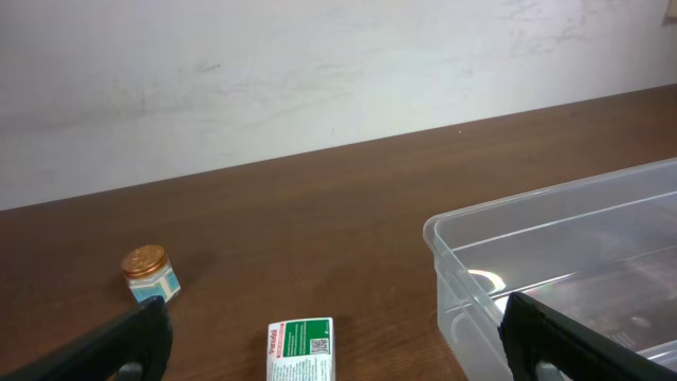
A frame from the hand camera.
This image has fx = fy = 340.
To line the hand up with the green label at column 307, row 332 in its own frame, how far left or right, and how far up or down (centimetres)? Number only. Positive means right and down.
-2.4, 13.8
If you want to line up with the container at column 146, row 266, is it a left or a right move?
left
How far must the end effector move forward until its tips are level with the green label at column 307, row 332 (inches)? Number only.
4.5
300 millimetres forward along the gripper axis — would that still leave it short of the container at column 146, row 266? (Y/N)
N
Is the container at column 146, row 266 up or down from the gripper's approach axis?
down
